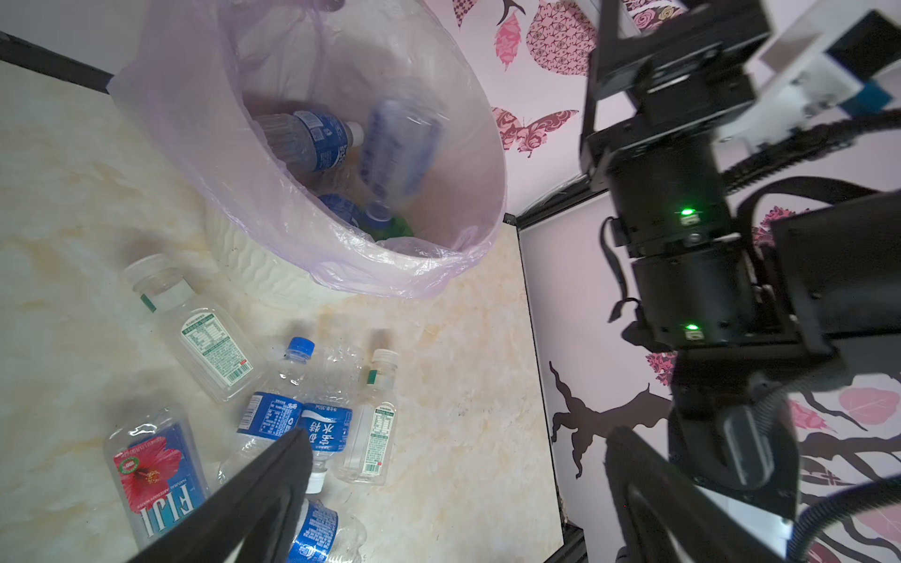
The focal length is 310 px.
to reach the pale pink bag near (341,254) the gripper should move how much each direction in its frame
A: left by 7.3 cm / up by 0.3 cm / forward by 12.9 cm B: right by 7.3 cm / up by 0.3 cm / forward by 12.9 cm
A
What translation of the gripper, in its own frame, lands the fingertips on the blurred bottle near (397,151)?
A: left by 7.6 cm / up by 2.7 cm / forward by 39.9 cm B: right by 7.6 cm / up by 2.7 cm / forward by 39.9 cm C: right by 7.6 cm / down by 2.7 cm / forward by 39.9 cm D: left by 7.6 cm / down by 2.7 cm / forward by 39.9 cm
A
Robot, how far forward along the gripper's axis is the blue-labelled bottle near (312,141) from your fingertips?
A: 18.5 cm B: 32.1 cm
B
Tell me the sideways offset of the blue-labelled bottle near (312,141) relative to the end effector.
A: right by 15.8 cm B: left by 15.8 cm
B
